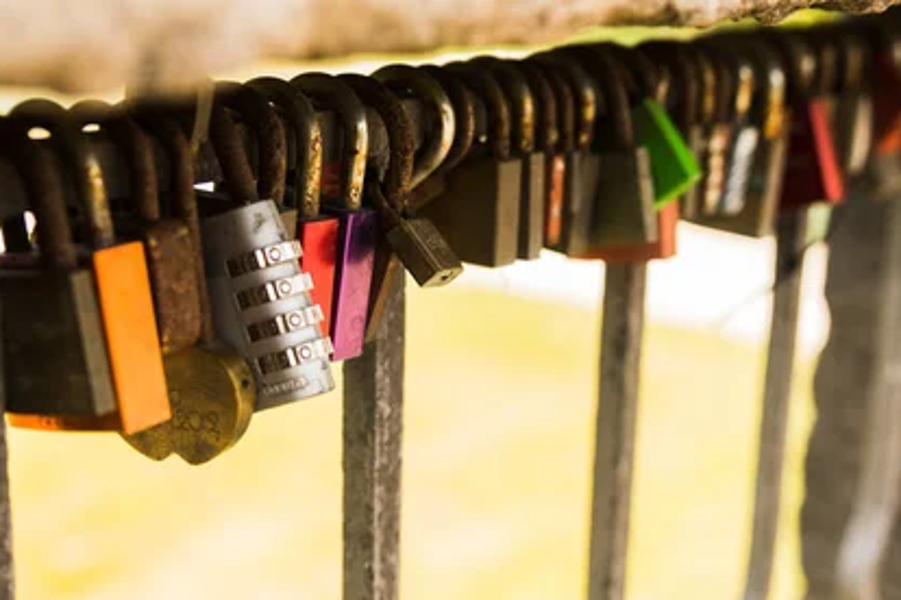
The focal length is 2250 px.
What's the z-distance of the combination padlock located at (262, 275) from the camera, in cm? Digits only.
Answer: 53.2
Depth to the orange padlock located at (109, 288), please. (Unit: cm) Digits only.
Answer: 50.4
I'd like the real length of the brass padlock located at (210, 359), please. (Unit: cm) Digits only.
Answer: 8.3
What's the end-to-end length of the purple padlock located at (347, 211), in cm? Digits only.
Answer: 7.0
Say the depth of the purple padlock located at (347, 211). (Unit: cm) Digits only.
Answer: 56.6
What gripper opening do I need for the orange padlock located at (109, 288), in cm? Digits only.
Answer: 4.4
